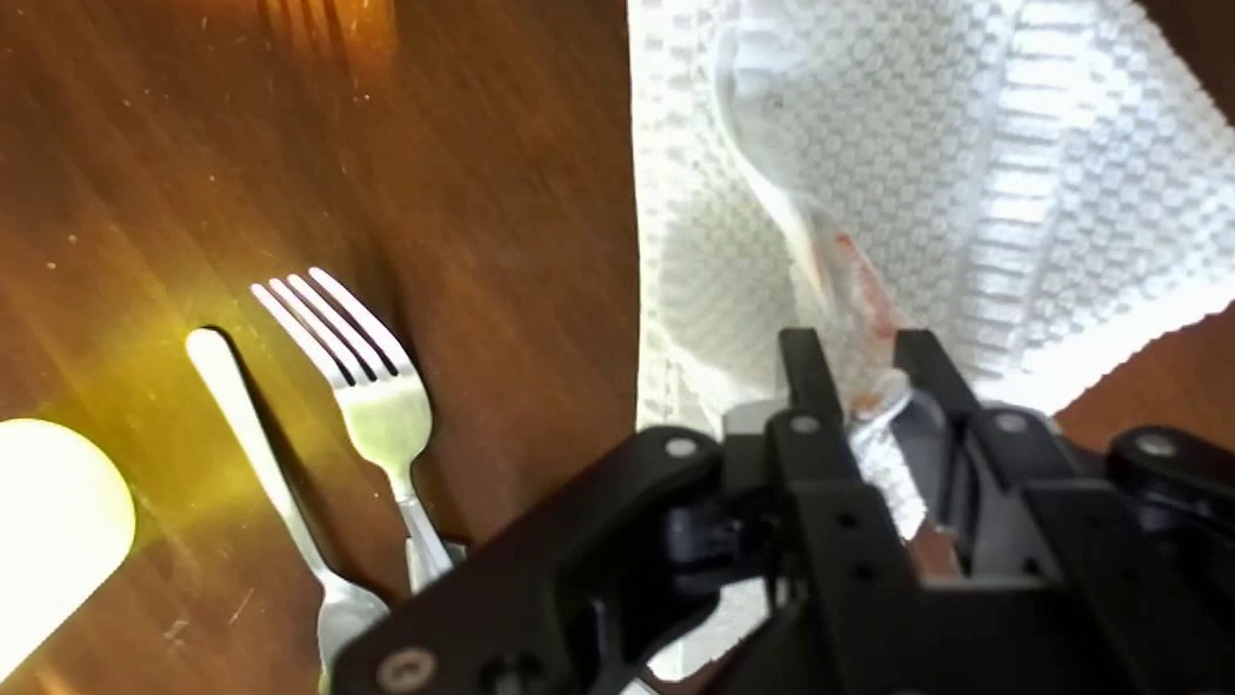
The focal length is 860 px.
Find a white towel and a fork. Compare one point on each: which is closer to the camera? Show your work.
White towel: at (882, 77), depth ≈ 18.1 cm
Fork: at (387, 416), depth ≈ 24.9 cm
Depths: 18.1 < 24.9
Answer: white towel
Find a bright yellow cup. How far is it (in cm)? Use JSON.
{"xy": [24, 556], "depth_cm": 23.7}
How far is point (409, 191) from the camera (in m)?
0.231
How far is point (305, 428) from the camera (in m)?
0.259
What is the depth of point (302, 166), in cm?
23.3
